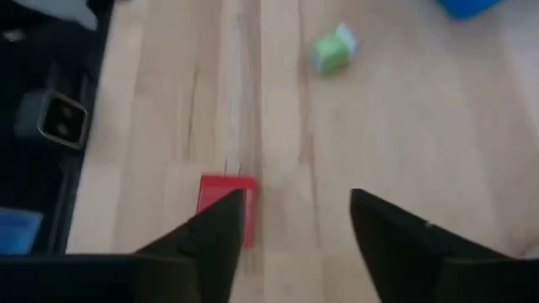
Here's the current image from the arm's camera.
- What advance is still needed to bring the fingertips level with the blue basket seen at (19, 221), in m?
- 0.125 m.
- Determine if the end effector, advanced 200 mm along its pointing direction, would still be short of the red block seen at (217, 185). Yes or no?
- No.
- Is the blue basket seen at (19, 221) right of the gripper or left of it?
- Left.
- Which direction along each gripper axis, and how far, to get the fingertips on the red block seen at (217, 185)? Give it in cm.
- Left 5.4 cm, down 4.6 cm and forward 9.9 cm.
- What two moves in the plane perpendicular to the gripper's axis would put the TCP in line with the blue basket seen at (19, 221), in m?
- Left 0.256 m and down 0.099 m.
